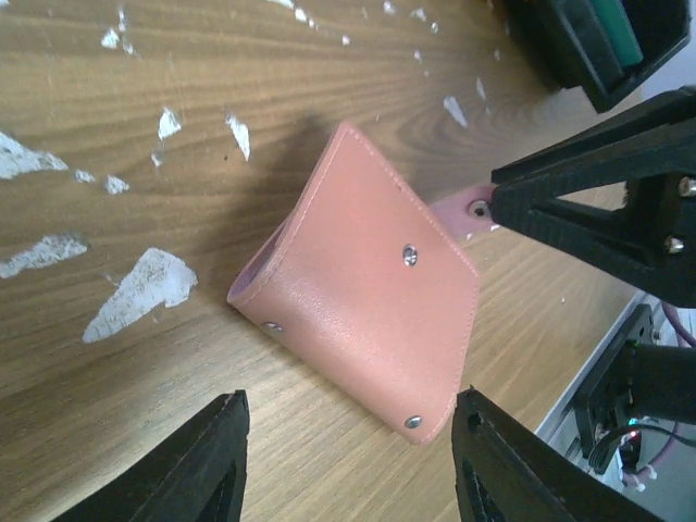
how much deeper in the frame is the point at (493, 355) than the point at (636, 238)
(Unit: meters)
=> 0.083
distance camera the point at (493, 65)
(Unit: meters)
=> 0.265
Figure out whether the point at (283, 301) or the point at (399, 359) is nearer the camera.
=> point at (283, 301)
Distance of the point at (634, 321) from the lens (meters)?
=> 0.406
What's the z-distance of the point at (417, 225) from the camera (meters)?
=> 0.172
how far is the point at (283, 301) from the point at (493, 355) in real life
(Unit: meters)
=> 0.163
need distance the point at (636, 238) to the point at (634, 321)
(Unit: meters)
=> 0.299
